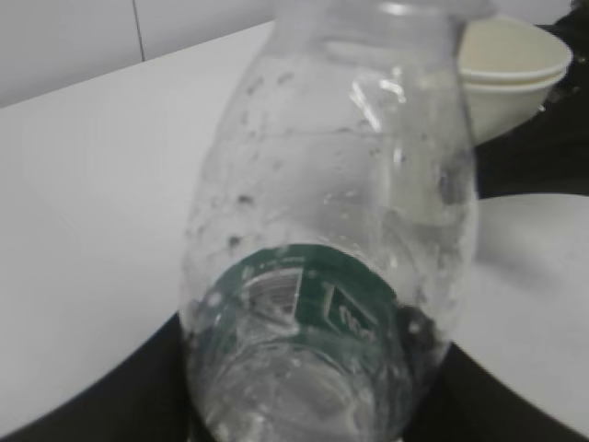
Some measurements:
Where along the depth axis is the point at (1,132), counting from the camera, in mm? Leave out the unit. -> 373
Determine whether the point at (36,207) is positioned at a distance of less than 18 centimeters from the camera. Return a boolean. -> False
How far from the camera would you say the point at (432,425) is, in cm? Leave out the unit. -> 9.0
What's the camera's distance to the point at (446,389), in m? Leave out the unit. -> 0.082
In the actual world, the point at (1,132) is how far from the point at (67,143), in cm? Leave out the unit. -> 6.1
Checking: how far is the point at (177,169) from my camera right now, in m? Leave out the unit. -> 0.336
